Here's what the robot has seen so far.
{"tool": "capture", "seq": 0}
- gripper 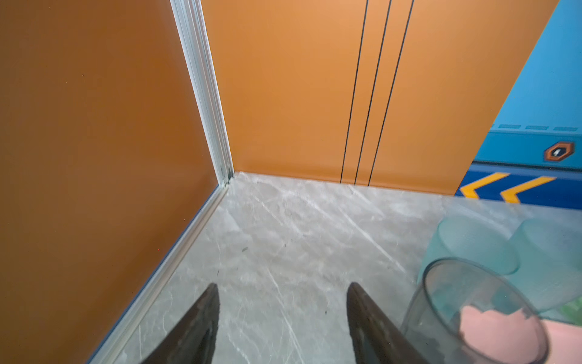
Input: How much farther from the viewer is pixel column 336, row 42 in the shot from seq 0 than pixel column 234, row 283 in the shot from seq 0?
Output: Around 0.058 m deeper.
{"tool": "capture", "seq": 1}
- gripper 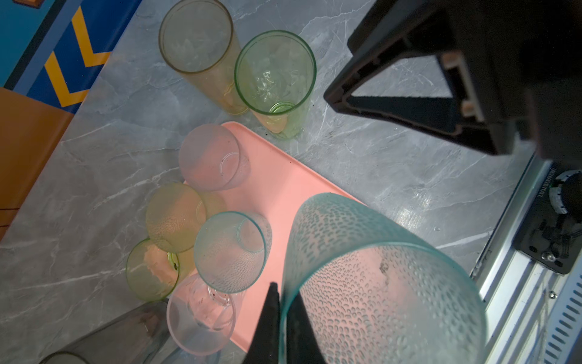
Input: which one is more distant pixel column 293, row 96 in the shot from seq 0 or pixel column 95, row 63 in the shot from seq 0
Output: I'd go with pixel column 293, row 96 in the shot from seq 0.
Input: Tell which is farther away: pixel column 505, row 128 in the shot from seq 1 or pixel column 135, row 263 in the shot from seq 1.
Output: Probably pixel column 135, row 263 in the shot from seq 1.
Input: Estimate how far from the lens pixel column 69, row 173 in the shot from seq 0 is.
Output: About 0.251 m.
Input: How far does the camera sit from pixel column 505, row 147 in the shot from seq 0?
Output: 0.429 m, roughly.
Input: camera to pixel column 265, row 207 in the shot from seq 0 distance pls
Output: Approximately 0.474 m.
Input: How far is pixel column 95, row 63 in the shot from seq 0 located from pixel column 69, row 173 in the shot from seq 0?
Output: Straight line: 0.140 m.
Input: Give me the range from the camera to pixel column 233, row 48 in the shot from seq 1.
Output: I'd estimate 0.217 m.
